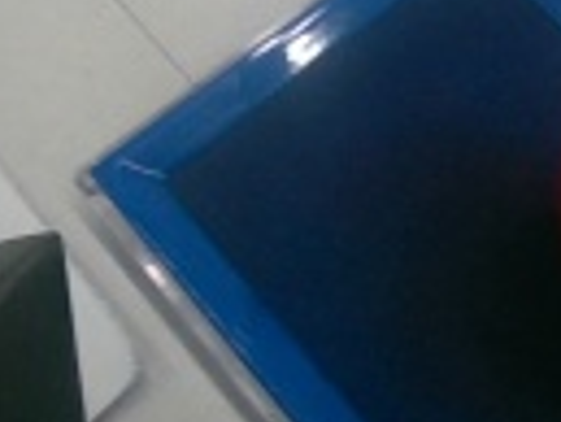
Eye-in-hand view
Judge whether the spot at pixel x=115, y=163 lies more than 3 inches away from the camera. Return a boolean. True
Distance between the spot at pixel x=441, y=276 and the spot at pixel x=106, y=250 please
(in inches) About 2.3 inches
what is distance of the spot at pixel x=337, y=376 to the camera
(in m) About 0.137 metres
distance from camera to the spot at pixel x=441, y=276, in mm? About 139 millimetres
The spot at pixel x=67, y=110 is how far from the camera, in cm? About 18.0 centimetres
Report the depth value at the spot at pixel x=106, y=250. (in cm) About 16.8 centimetres
